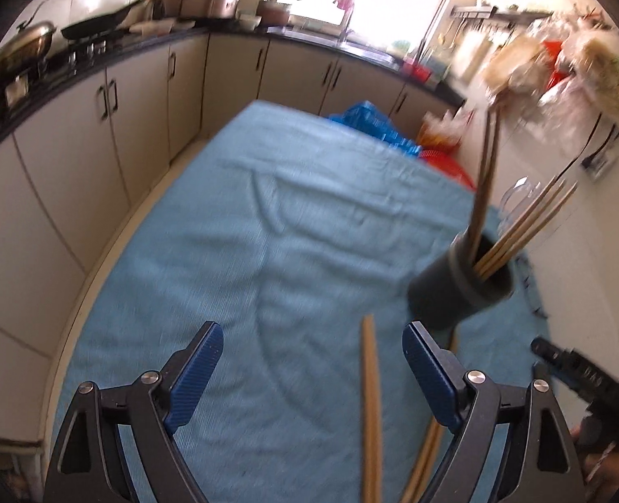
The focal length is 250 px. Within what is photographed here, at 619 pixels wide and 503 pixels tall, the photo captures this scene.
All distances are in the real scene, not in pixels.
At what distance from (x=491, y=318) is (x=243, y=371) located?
1.106ft

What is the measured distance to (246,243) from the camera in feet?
0.819

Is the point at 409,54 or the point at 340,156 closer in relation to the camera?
the point at 340,156

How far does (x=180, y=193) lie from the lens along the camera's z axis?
260mm

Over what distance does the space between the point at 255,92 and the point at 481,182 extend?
139.1cm

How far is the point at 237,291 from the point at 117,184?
99.3 cm

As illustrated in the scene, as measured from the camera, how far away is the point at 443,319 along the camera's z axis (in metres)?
0.230

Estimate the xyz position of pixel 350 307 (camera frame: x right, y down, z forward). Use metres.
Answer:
(0.040, 0.055, 0.242)

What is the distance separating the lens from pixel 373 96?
112.0 cm

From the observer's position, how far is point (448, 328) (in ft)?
0.818

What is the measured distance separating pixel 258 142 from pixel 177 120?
110.6 centimetres

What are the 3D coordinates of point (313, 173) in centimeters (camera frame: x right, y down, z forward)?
(0.6, -11.1, 34.7)

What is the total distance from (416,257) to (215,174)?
27.9 cm

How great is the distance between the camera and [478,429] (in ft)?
0.141

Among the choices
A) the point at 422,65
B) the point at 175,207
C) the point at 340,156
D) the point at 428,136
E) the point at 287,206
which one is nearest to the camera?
the point at 175,207

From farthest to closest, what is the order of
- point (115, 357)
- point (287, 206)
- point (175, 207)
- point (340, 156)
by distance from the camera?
point (340, 156) → point (287, 206) → point (175, 207) → point (115, 357)

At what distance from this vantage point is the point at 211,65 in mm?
1055

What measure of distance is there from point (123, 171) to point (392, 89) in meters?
1.334

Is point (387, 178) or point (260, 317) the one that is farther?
point (387, 178)

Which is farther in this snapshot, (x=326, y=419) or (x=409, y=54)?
(x=409, y=54)

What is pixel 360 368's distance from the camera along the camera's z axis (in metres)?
0.207

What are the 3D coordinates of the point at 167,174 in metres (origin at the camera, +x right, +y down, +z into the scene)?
(-0.801, -0.436, 1.215)

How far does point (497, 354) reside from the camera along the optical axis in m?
0.258
